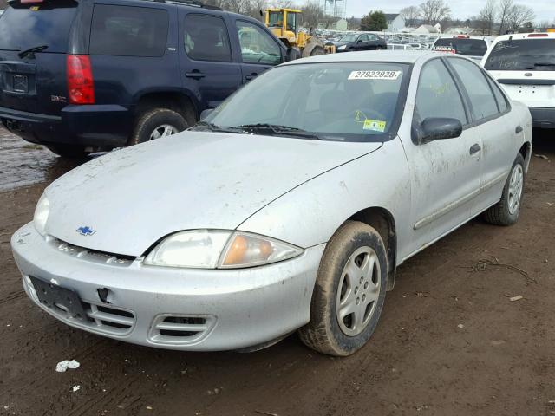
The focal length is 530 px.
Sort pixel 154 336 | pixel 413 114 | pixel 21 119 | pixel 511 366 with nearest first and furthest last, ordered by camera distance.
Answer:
pixel 154 336 < pixel 511 366 < pixel 413 114 < pixel 21 119

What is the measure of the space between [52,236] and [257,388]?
1227 millimetres

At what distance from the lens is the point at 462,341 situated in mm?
2908

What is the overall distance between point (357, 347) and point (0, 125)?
9440mm

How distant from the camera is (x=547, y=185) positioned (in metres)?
6.30

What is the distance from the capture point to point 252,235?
224 cm

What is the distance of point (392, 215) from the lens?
2.91 meters

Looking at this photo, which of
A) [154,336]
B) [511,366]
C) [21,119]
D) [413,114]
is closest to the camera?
[154,336]

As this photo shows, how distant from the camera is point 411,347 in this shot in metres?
2.85

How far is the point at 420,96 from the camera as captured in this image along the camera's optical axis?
3395 mm

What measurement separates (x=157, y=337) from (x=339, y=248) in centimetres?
92

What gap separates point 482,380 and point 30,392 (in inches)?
84.7

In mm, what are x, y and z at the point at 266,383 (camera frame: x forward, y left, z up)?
(2541, 52, -848)

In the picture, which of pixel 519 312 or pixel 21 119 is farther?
pixel 21 119

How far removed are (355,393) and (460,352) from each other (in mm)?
707

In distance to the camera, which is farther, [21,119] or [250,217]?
[21,119]

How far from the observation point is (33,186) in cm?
584

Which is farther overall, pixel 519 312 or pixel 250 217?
pixel 519 312

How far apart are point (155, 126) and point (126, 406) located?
409 centimetres

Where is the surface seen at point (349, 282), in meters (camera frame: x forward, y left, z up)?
(2.62, -0.36, -0.37)

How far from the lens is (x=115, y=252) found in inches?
88.8

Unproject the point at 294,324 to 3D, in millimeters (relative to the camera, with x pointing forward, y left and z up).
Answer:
(2348, -75, -520)

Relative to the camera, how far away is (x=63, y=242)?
8.18 ft
